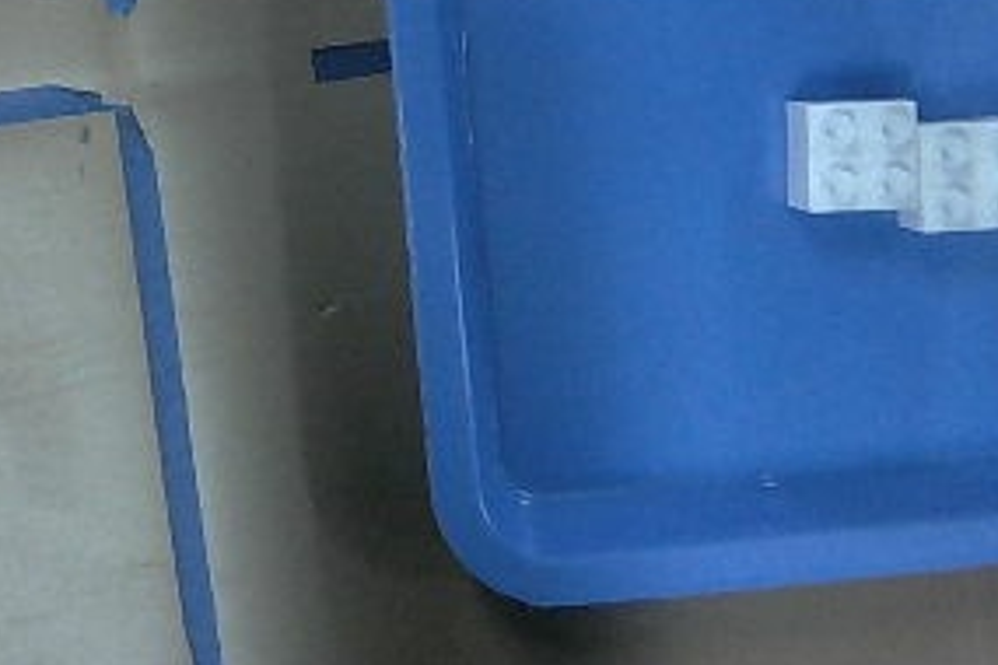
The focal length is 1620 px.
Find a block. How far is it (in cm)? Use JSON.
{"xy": [856, 159], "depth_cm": 47.4}
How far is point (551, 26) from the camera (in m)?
0.490
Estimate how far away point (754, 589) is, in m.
0.499
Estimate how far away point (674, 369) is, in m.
0.496
